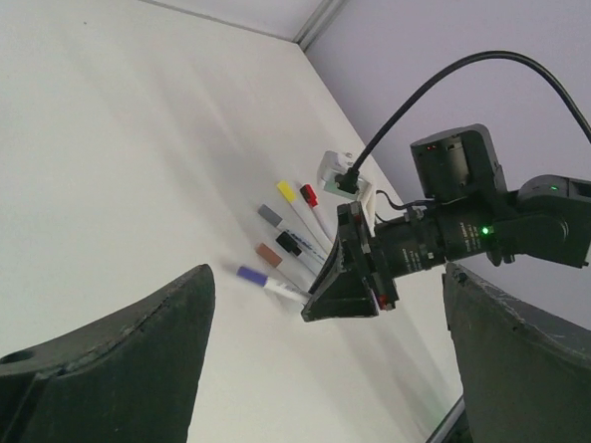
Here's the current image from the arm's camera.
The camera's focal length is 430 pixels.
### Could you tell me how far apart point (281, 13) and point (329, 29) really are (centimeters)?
Just about 12.0 centimeters.

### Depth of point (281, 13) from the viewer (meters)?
That's 0.822 meters.

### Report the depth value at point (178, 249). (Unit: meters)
Around 0.435 meters.

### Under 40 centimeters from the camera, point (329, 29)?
no

